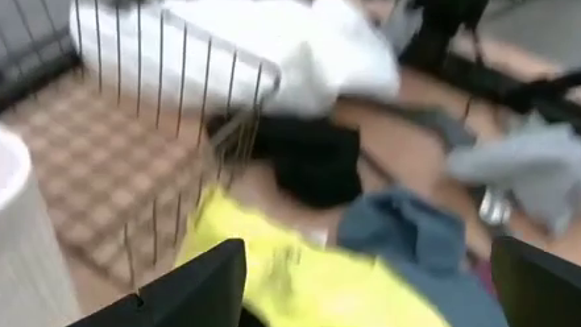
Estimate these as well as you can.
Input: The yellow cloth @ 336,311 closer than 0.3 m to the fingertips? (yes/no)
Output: Yes.
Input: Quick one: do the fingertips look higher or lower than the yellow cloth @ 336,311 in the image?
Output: Higher.
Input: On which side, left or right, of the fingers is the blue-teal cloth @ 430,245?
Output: Right.
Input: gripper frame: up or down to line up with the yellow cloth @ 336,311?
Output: Down.
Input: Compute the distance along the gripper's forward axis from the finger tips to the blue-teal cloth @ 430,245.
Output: 0.245 m.
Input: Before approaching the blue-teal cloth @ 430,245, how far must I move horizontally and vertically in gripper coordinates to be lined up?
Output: Right: 0.083 m; down: 0.135 m.
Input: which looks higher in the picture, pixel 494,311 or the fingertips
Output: The fingertips.
